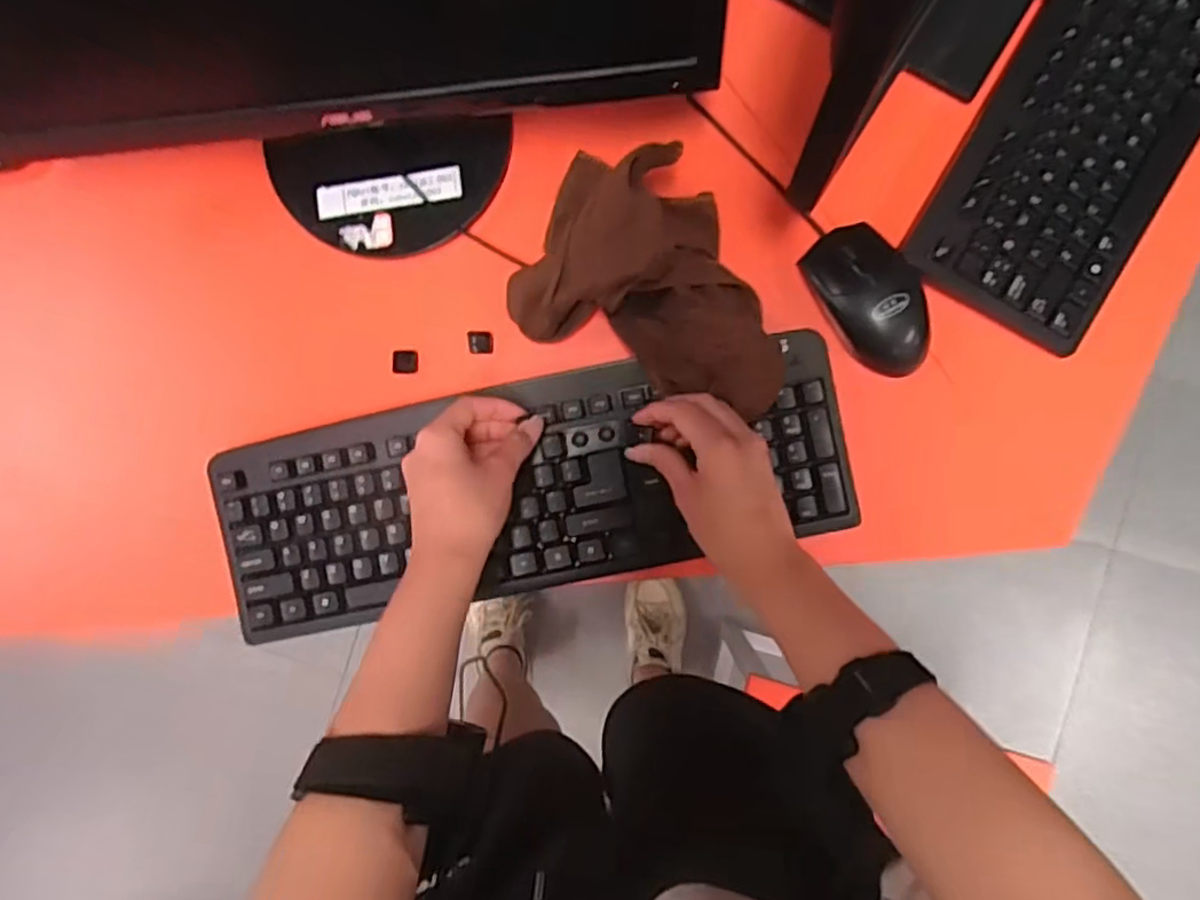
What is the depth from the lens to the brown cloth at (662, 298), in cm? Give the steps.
Edges: (511, 275), (782, 388)
Physical size parallel to the image plane ≈ 19.1 cm
Apparent size = sqrt((782 - 511)^2 + (388 - 275)^2) = 294 px
Focal length ≈ 720 px
Distance = focal length * physical size / apparent size = 720 * 19.1 / 294 = 46.8 cm
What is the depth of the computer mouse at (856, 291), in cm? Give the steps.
Edges: (829, 231), (918, 367)
Physical size parallel to the image plane ≈ 11.1 cm
Apparent size = sqrt((918 - 829)^2 + (367 - 231)^2) = 163 px
Distance = focal length * physical size / apparent size = 720 * 11.1 / 163 = 49.0 cm
